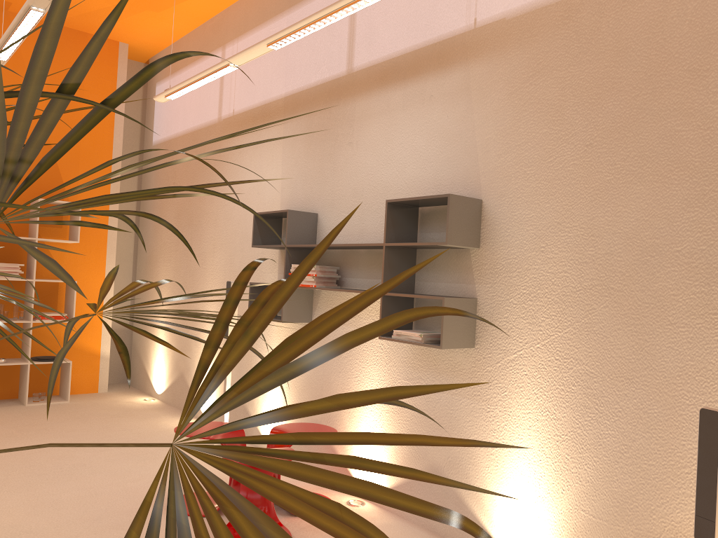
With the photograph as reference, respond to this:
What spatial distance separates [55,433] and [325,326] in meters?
4.76

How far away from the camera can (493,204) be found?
3.25 meters

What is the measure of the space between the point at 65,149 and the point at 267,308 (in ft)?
1.45

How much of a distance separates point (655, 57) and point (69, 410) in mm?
5598

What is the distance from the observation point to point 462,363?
132 inches

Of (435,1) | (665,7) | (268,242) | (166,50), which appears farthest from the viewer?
(166,50)

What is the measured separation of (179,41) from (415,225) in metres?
4.34

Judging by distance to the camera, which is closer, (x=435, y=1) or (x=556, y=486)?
(x=556, y=486)

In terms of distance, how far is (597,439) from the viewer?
2.73m

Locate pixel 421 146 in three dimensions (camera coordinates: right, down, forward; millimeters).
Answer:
(372, -725, 3684)

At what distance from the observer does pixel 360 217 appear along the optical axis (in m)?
4.09

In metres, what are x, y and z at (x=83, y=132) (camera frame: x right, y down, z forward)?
(-0.46, -0.23, 1.04)

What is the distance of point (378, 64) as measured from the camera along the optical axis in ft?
13.3

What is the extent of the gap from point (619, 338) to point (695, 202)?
2.10 ft

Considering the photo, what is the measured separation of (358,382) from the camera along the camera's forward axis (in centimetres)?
403

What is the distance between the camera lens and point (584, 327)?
2.81m

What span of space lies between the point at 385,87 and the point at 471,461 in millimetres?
2323

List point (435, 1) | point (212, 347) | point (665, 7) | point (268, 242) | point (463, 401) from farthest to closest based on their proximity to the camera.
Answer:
1. point (268, 242)
2. point (435, 1)
3. point (463, 401)
4. point (665, 7)
5. point (212, 347)

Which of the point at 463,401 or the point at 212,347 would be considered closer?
the point at 212,347

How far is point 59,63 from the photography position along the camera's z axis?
21.1ft

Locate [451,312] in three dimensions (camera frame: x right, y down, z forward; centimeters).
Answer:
(17, 8, 113)

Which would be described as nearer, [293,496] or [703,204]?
[293,496]

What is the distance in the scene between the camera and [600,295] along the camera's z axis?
276cm
